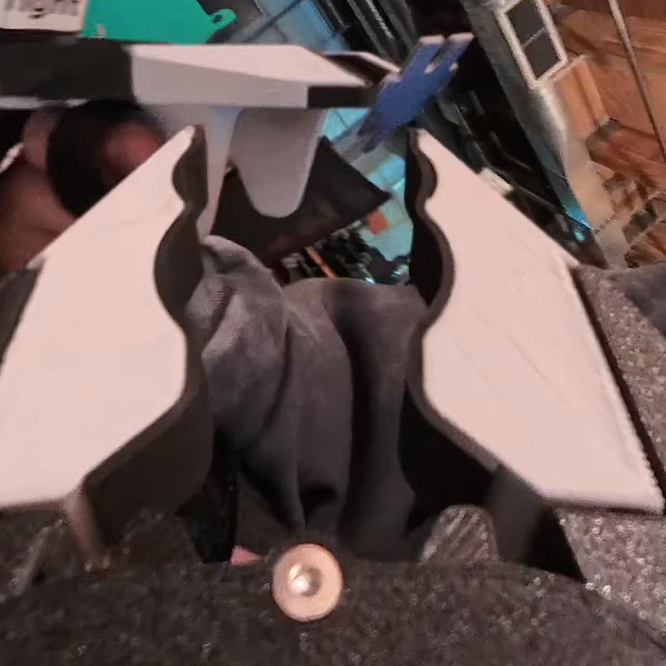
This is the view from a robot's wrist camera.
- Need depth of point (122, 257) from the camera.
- Approx. 9.2 cm.
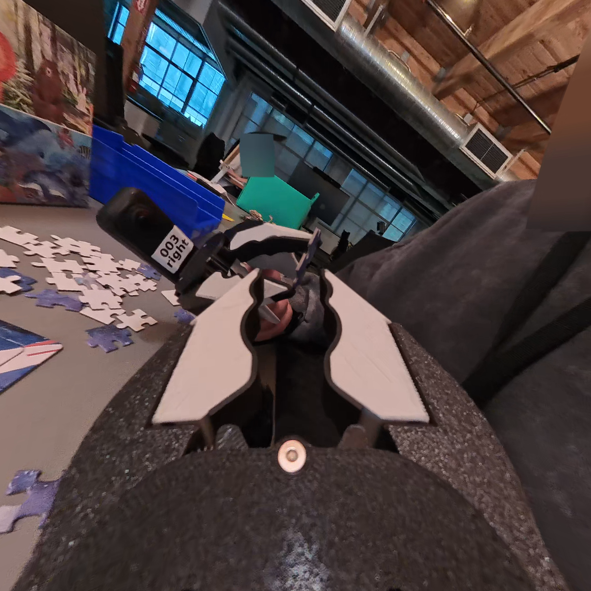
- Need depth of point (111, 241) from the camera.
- Approx. 37.9 cm.
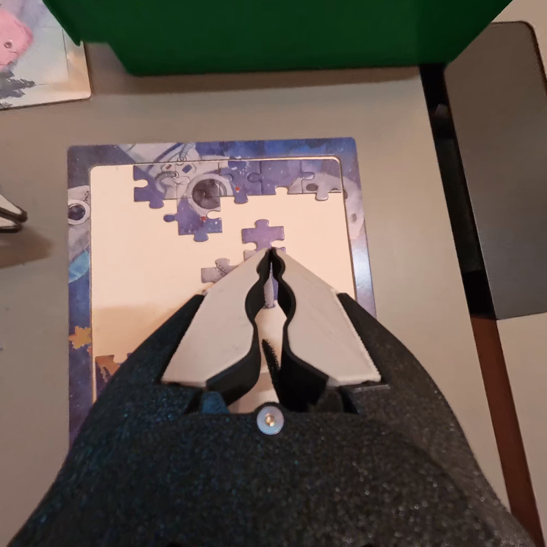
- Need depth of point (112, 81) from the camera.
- Approx. 17.5 cm.
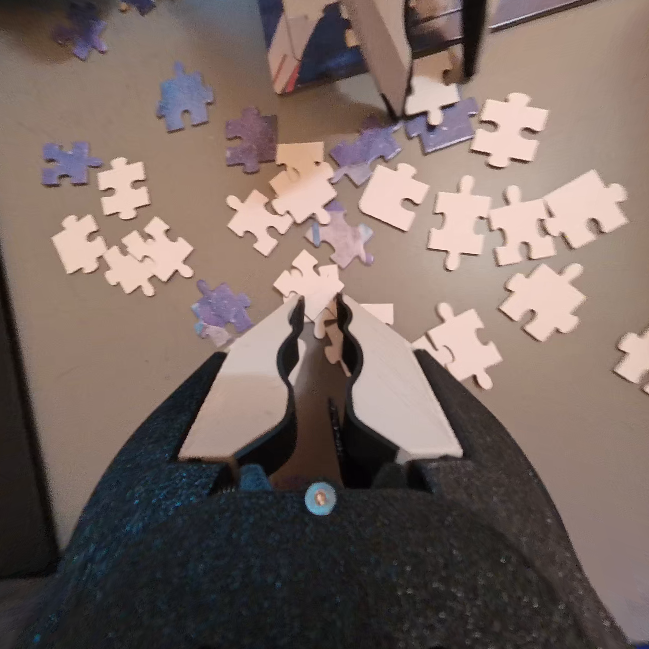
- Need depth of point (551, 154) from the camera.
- Approx. 14.3 cm.
